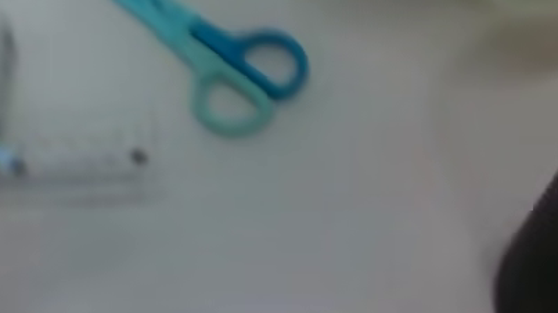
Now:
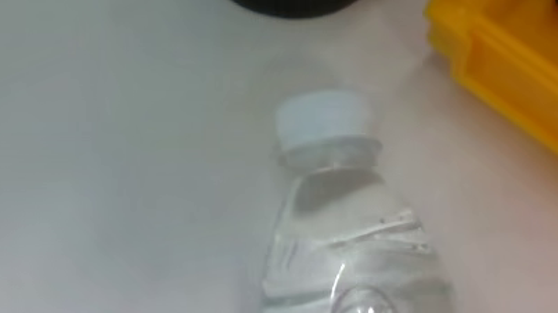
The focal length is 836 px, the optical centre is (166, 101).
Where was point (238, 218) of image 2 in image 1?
out of view
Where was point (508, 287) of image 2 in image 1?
out of view
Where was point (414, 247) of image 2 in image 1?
out of view
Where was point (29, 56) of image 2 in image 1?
out of view
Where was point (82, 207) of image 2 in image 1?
out of view
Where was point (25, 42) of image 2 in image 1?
out of view
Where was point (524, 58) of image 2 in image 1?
out of view
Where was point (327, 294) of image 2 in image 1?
out of view
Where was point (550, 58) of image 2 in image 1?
out of view
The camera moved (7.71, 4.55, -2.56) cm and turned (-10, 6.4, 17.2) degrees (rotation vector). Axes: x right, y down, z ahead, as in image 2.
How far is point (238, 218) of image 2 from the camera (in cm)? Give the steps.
In image 1: out of view, so can't triangulate
Depth: about 30.3 cm
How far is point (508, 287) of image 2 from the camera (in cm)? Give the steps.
In image 1: out of view, so can't triangulate
Depth: about 28.2 cm
